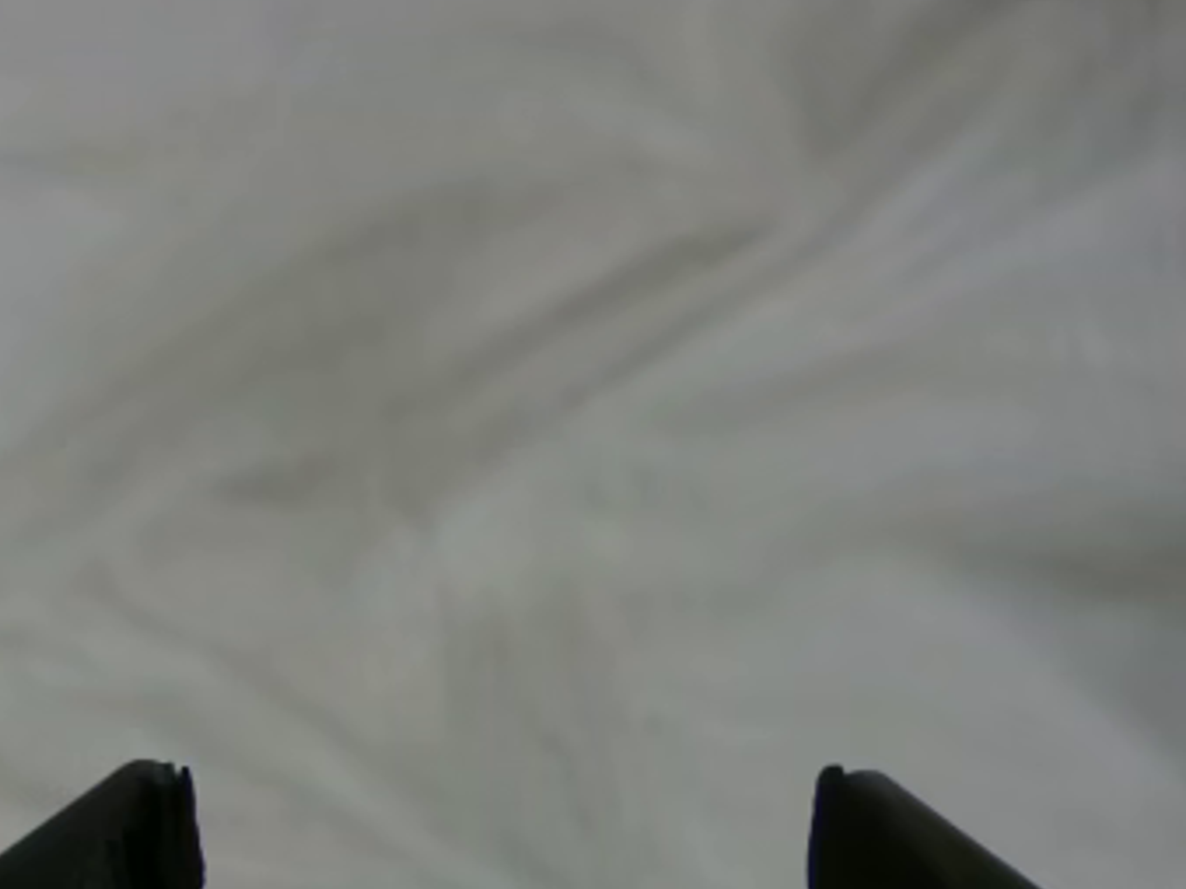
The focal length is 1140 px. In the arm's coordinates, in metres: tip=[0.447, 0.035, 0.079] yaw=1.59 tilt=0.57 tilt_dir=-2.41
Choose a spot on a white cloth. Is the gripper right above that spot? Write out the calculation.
White cloth: at (502, 306)
Spot straight below the gripper: (725, 622)
Offset right in the picture ≈ -0.038 m
Offset up in the picture ≈ 0.050 m
Picture right, in the arm's axes = (cos(yaw), sin(yaw)) = (cos(1.59), sin(1.59)) = (-0.019, 1.000)
Picture up, in the arm's axes = (-sin(yaw), cos(yaw)) = (-1.000, -0.019)
Move = offset right · picture right + offset up · picture up = -0.038 · (-0.019, 1.000) + 0.050 · (-1.000, -0.019) = (-0.049, -0.039) m
Target = tip + move = (0.447, 0.035) + (-0.049, -0.039) = (0.398, -0.004) m
Length of the move = √((-0.049)² + (-0.039)²) = 0.063 m
Lined up (within 0.02 m)? 0.063 ≥ 0.02, so no
